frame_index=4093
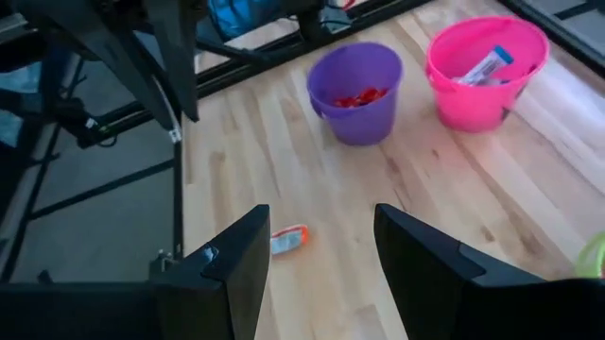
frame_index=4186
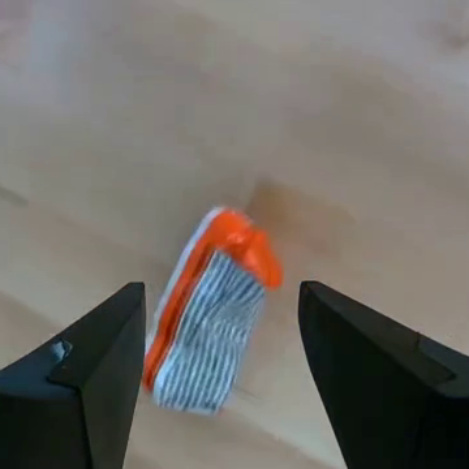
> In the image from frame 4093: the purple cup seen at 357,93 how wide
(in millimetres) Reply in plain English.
The purple cup seen at 357,93: about 141 millimetres.
